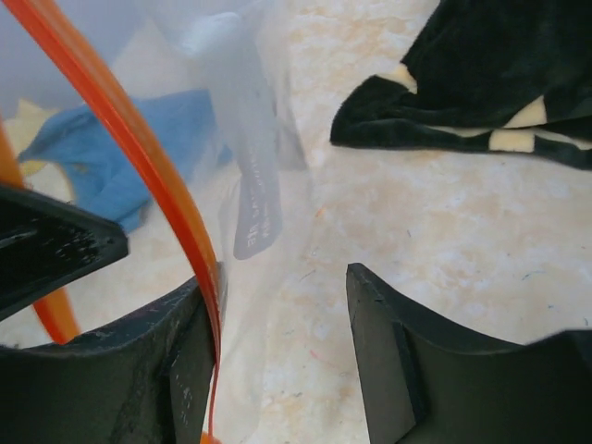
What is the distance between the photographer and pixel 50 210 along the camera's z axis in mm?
126

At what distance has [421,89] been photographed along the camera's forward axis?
0.362 m

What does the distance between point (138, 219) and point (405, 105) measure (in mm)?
335

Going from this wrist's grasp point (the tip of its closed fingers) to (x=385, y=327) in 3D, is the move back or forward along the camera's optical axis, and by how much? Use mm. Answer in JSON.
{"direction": "back", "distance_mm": 62}

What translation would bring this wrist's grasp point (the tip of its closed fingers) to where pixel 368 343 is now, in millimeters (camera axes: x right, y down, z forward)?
(23, 11, -52)

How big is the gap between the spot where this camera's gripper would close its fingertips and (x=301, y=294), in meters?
0.203

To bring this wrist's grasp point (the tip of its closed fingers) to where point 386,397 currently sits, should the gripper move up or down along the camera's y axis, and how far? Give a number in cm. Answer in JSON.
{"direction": "down", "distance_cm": 1.8}

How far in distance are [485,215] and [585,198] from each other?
3.10 inches

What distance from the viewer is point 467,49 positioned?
0.970 ft

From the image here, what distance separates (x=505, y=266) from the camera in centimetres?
30.1

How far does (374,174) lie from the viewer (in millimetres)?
376

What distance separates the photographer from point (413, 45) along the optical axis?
390 mm

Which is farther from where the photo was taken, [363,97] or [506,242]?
[363,97]

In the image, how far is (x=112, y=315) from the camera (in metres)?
0.404

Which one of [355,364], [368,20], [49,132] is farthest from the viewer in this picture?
[49,132]

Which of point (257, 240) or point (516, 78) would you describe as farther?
point (257, 240)

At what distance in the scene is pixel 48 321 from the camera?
5.55 inches

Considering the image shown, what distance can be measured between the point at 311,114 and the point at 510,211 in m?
0.241

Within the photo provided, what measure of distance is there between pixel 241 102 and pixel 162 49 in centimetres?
23.1

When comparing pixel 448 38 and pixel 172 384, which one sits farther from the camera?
pixel 448 38

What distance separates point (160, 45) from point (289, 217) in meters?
0.423

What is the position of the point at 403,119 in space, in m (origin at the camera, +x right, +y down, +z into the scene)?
(0.112, -0.109, 0.374)

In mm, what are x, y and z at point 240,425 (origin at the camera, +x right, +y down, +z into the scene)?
(-49, 175, 314)

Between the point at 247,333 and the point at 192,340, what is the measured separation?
27.0 cm

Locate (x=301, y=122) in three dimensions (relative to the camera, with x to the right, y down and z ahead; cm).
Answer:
(0.6, -12.3, 43.6)

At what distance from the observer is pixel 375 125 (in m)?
0.383

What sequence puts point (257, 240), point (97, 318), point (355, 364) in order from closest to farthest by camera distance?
point (355, 364)
point (257, 240)
point (97, 318)
